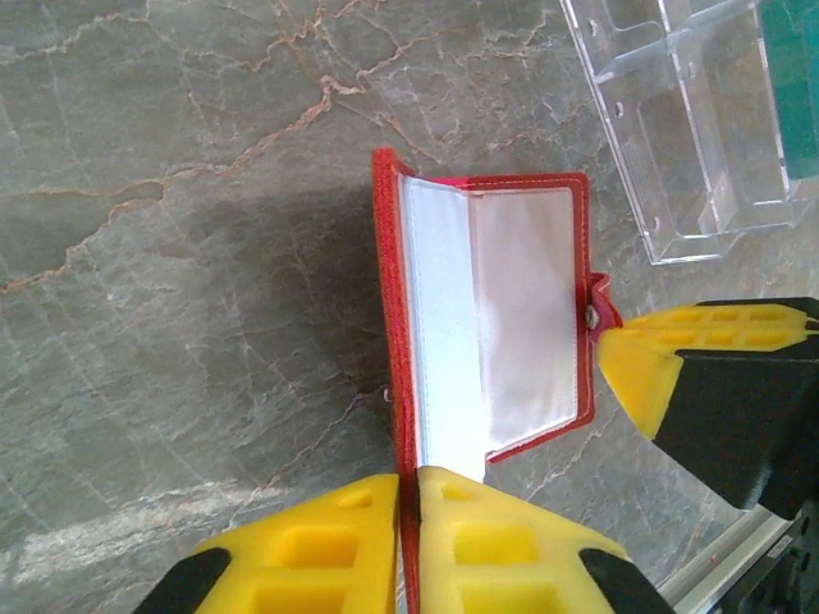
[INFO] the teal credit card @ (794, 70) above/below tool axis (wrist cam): 7.0 cm up
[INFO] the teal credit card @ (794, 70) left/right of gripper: right
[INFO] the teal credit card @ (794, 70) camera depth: 21.0 cm
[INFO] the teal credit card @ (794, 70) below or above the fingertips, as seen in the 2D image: above
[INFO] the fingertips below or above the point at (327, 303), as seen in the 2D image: below
